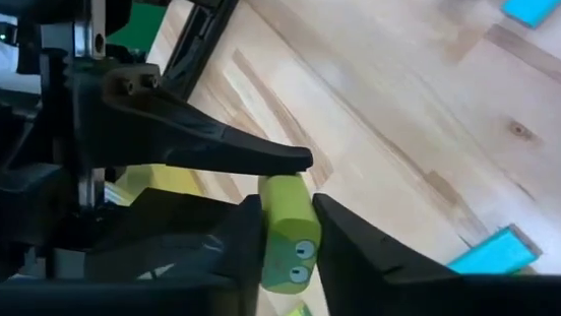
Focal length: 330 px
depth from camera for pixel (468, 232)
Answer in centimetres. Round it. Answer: 26 centimeters
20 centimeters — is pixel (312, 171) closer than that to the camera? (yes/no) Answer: no
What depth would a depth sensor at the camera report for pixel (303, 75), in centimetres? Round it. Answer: 38 centimeters
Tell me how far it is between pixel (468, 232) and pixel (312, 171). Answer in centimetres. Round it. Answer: 16 centimeters
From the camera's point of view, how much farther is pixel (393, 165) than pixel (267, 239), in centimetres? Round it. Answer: 21 centimeters
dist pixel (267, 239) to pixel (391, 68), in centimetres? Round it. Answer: 26 centimeters
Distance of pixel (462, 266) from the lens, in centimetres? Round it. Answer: 25 centimeters
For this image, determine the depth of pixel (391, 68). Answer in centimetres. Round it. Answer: 31 centimeters
